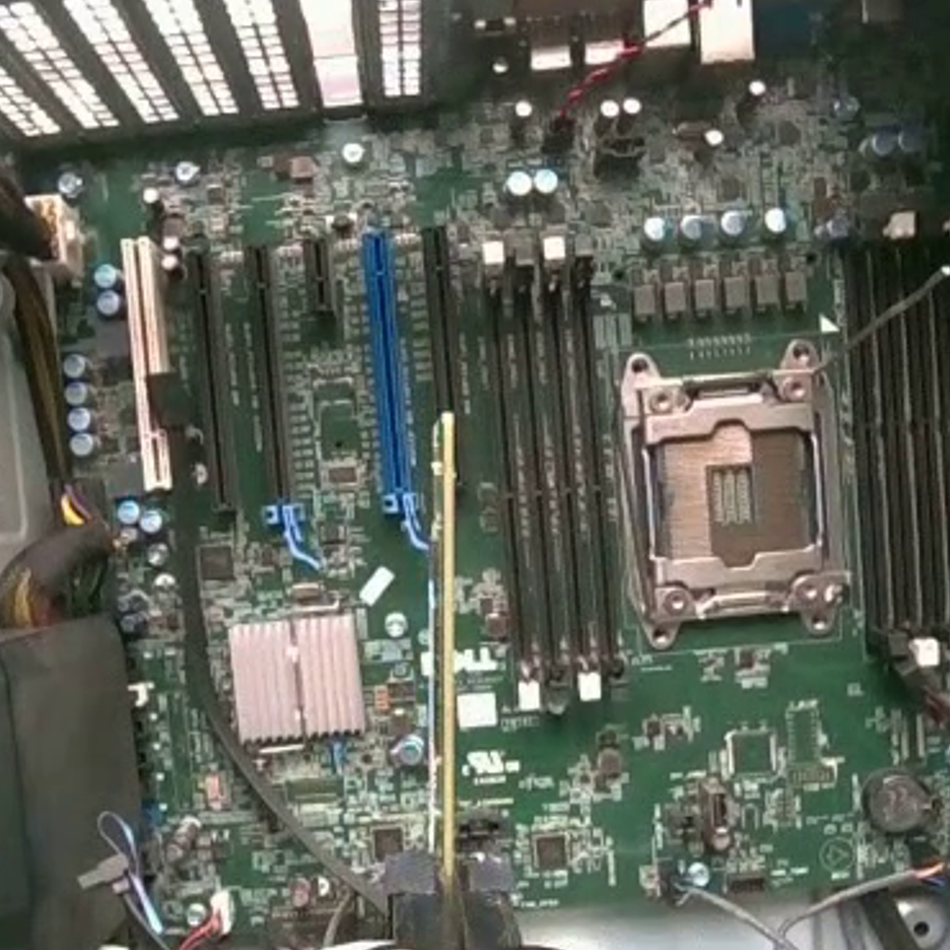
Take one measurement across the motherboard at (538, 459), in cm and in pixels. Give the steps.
True size ≈ 29.0 cm
Endpoints: (495, 85), (590, 904)
Apparent size = √((590 − 495)² + (904 − 85)²) = 824 px
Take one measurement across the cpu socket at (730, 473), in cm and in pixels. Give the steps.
True size ≈ 8.3 cm
Endpoints: (722, 376), (742, 614)
Apparent size = √((742 − 722)² + (614 − 376)²) = 239 px
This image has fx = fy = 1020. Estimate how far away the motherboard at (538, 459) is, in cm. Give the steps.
Distance from the camera = focal length × true size / apparent size = 1020 × 29.0 / 824 = 35.9 cm
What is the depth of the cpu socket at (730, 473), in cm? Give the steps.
Distance from the camera = focal length × true size / apparent size = 1020 × 8.3 / 239 = 35.4 cm
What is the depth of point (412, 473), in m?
0.356
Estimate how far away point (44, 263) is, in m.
0.332
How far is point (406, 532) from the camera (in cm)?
35.4
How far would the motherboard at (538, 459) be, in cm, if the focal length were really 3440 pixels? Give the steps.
Distance from the camera = focal length × true size / apparent size = 3440 × 29.0 / 824 = 121.1 cm
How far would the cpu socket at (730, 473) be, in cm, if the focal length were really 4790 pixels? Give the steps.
Distance from the camera = focal length × true size / apparent size = 4790 × 8.3 / 239 = 166.3 cm
